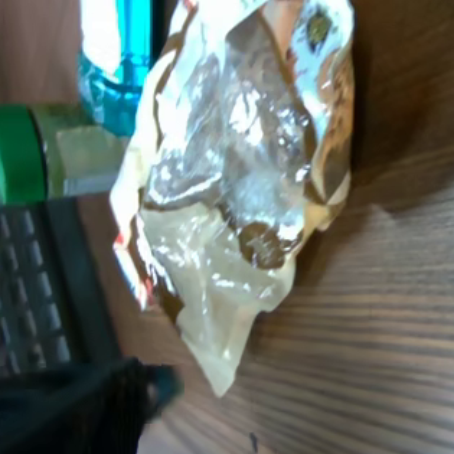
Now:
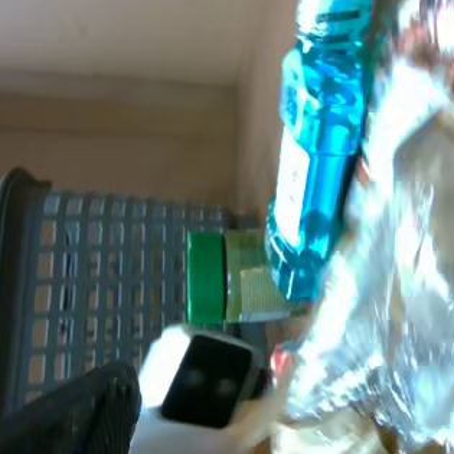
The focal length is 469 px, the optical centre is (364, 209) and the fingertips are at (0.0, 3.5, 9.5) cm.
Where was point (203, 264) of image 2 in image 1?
[13, 130]
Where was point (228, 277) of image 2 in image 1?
[44, 146]
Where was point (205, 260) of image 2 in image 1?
[14, 126]
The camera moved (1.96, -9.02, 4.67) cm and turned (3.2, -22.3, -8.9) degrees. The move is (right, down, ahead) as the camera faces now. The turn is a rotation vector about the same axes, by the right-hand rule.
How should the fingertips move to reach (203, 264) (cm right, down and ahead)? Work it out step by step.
Match in image 1: (13, 130)
Lens distortion: small
Without the rotation = (13, 130) rotated by (-3.2, 22.3, 8.9) degrees = (255, 137)
Parallax in y = 137 - 264 = -127 px
Pixels from centre = 137 - 209 = -72 px
Depth = (focal length * move down - pixels from centre * move ahead) / parallax = (469 * (-9.02) - (-72) * 4.67) / (-127) = (-4230.38 - (-336.24)) / (-127) = -3894.14 / (-127) = 30.7 cm
Right of the camera = (x - centre x) * depth / focal length = (203 - 364) * 30.7 / 469 = -10.5 cm
Down from the camera = (y - centre y) * depth / focal length = (264 - 209) * 30.7 / 469 = 3.6 cm
From the fingertips = (right, down, depth) - fingertips = (-10.5, 3.6, 30.7) - (0.0, 3.5, 9.5) = (-10.5, 0.1, 21.2) cm
Between the fingers? no
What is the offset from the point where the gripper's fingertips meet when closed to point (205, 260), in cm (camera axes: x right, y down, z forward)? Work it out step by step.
Match in image 1: (14, 126)
Lens distortion: small
Without the rotation = (14, 126) rotated by (-3.2, 22.3, 8.9) degrees = (256, 134)
Parallax in y = 134 - 260 = -126 px
Pixels from centre = 134 - 209 = -75 px
Depth = (focal length * move down - pixels from centre * move ahead) / parallax = (469 * (-9.02) - (-75) * 4.67) / (-126) = (-4230.38 - (-350.25)) / (-126) = -3880.13 / (-126) = 30.8 cm
Right of the camera = (x - centre x) * depth / focal length = (205 - 364) * 30.8 / 469 = -10.4 cm
Down from the camera = (y - centre y) * depth / focal length = (260 - 209) * 30.8 / 469 = 3.3 cm
From the fingertips = (right, down, depth) - fingertips = (-10.4, 3.3, 30.8) - (0.0, 3.5, 9.5) = (-10.4, -0.2, 21.3) cm
Between the fingers? no
